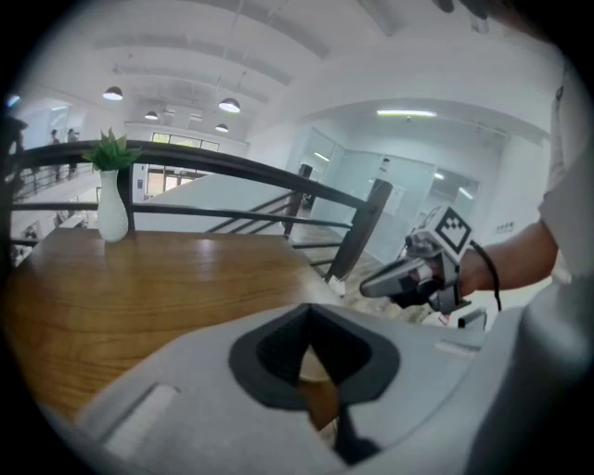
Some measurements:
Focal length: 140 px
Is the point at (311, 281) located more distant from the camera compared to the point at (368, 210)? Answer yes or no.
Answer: No
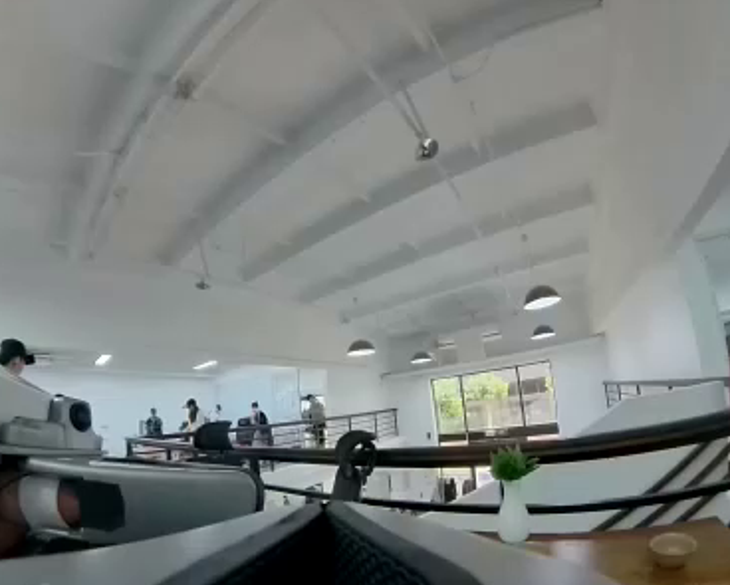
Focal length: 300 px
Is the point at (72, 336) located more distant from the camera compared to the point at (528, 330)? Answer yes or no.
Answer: No
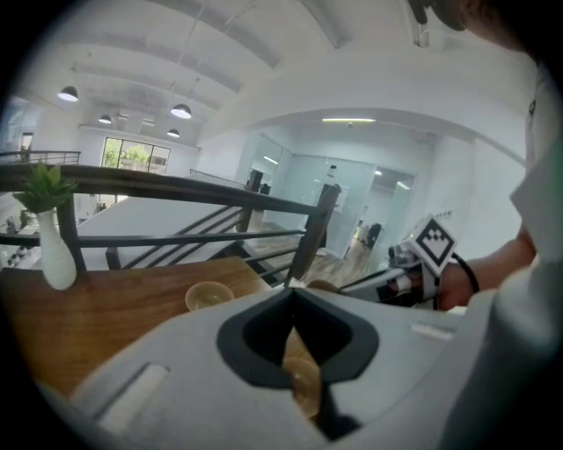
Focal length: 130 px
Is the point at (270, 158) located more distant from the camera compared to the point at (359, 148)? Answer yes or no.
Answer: Yes
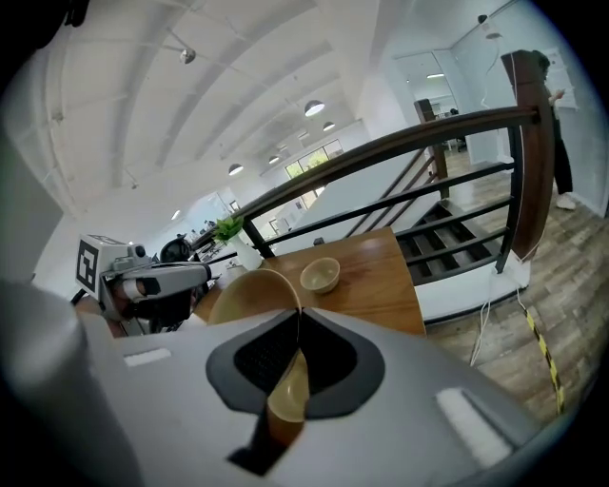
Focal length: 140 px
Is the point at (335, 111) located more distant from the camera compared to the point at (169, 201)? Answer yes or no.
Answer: Yes
